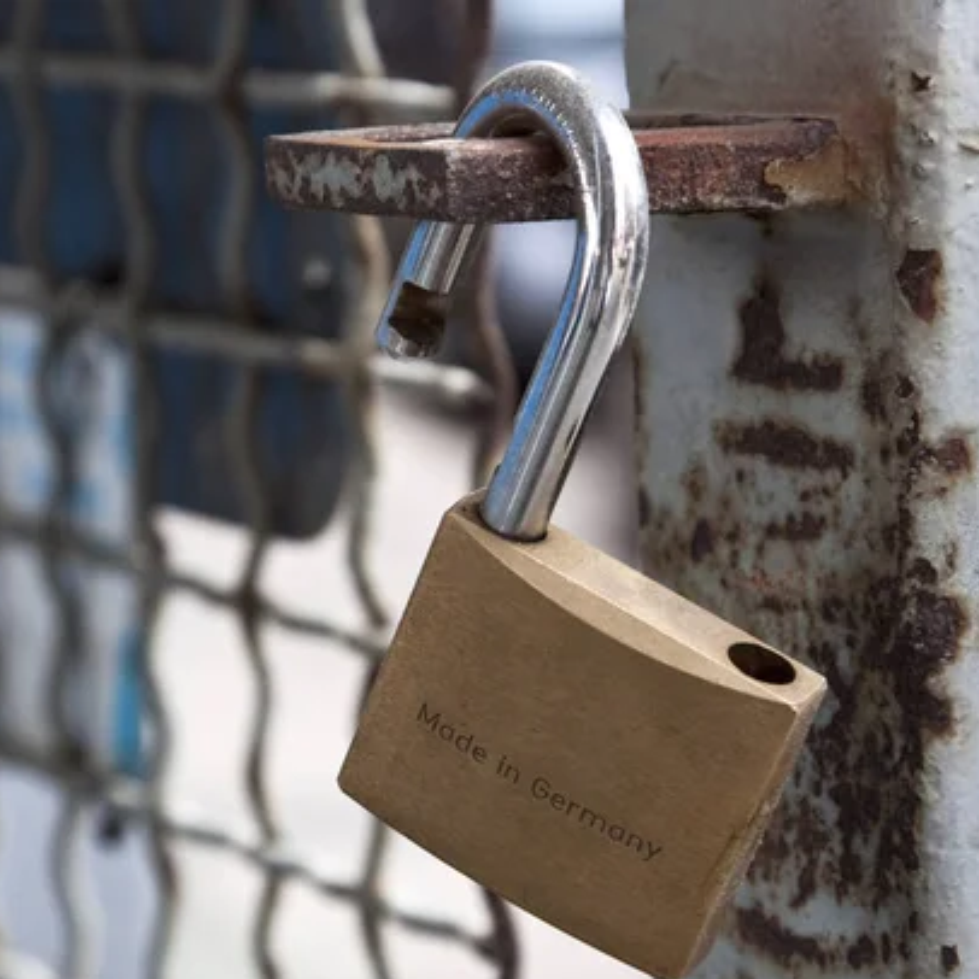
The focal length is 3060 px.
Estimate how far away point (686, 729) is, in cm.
28.0
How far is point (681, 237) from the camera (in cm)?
32.2
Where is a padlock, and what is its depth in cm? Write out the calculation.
Position in the image: (572, 635)
Edge pixels: (507, 71), (608, 953)
Apparent size = √((608 - 507)² + (953 - 71)²) = 888 px
Actual size ≈ 8.3 cm
Distance from the camera = focal length · actual size / apparent size = 3060 · 8.3 / 888 = 28.6 cm
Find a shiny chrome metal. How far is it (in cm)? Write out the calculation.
Position in the image: (579, 300)
Edge pixels: (512, 536), (565, 68)
Apparent size = √((565 - 512)² + (536 - 68)²) = 471 px
Actual size ≈ 4.4 cm
Distance from the camera = focal length · actual size / apparent size = 3060 · 4.4 / 471 = 28.6 cm
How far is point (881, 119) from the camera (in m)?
0.295
